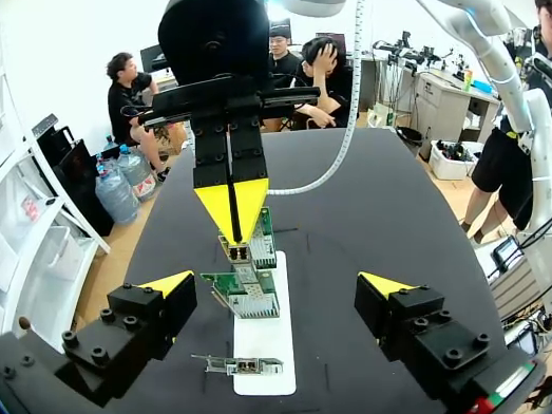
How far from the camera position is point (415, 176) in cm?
46.9

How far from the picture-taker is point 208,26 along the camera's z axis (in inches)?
3.42

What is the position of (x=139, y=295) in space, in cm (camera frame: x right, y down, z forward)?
(-4.9, 3.3, 6.5)

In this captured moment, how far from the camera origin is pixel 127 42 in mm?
1736

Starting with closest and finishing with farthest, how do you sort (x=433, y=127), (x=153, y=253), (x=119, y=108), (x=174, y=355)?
(x=174, y=355)
(x=153, y=253)
(x=119, y=108)
(x=433, y=127)

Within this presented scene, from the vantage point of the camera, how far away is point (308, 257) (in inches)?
14.18

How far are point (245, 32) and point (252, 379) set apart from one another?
352 millimetres

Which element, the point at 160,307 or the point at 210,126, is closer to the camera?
the point at 160,307

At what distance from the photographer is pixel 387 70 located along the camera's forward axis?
1.893 metres

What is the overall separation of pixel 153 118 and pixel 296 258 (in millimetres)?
296

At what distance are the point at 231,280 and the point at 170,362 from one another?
0.668 feet

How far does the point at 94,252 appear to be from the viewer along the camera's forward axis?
1.136 m

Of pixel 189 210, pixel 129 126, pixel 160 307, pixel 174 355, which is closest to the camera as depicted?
pixel 160 307

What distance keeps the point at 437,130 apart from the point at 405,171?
5.161ft

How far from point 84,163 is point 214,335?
1612mm

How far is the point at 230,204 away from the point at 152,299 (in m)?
0.075

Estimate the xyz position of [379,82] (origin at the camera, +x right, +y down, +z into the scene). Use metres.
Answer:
(1.194, -1.402, 2.056)

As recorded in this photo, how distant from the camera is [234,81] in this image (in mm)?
132

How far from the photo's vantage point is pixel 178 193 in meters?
0.499

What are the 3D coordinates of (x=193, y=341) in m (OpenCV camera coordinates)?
(-0.120, 0.200, 0.267)

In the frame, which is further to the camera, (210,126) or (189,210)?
(189,210)

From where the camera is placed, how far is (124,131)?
4.467ft

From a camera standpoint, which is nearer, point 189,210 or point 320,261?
point 320,261
